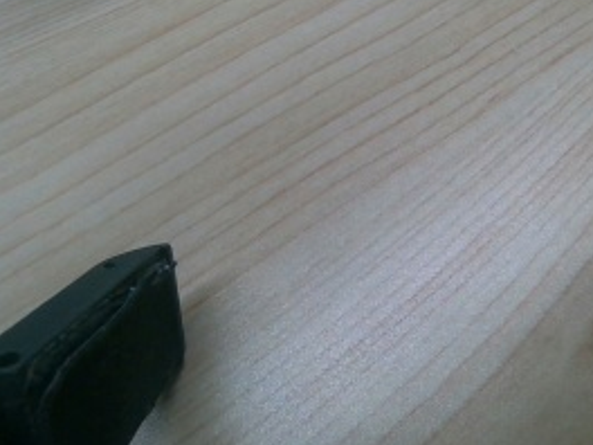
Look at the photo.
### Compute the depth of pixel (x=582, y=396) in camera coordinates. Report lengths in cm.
8.7 cm

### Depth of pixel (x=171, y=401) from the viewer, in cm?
9.9 cm

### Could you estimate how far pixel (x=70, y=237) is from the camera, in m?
0.119 m

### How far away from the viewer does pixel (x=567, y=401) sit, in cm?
8.7 cm

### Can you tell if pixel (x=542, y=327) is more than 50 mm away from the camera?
yes

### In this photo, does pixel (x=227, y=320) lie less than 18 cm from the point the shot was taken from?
yes

